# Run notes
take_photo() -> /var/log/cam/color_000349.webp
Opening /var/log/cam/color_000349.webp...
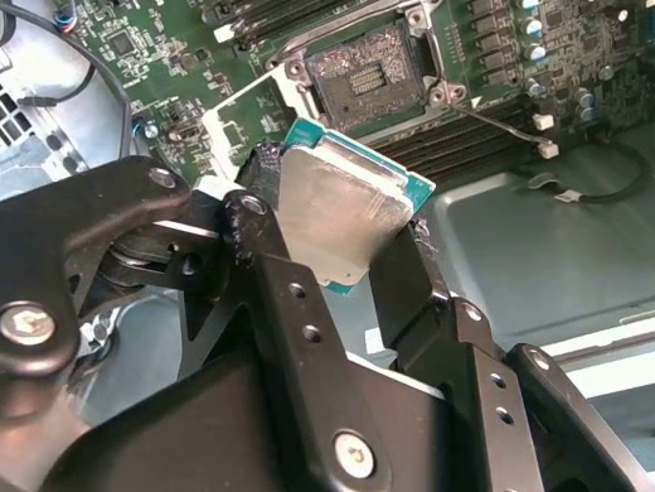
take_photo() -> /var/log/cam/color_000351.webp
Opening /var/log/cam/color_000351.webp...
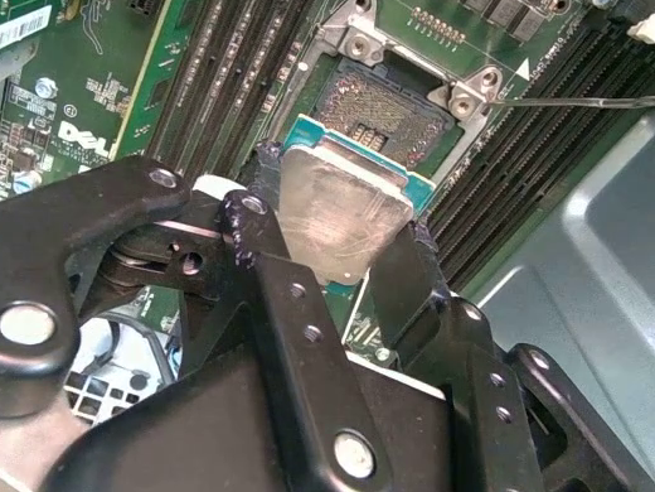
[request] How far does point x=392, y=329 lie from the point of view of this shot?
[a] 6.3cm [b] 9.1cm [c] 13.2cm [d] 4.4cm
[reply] c
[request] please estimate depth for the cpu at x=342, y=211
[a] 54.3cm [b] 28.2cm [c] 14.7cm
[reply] c
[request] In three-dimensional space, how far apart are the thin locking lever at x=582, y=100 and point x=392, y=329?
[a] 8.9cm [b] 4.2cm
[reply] a
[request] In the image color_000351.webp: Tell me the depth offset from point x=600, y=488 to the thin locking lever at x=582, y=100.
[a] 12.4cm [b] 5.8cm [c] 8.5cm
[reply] b
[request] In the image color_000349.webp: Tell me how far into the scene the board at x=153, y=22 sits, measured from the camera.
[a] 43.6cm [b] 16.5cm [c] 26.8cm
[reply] c
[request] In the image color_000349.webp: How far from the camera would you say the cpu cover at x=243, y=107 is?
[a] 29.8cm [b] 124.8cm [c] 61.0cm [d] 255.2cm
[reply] a
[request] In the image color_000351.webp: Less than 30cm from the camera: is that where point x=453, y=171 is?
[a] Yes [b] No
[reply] a
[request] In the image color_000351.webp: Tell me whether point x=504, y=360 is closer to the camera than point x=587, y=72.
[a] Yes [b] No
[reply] a
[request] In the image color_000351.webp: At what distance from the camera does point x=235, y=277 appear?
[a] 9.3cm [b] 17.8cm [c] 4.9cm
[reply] a
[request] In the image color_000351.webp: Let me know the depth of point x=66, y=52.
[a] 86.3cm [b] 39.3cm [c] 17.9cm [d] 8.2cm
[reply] c
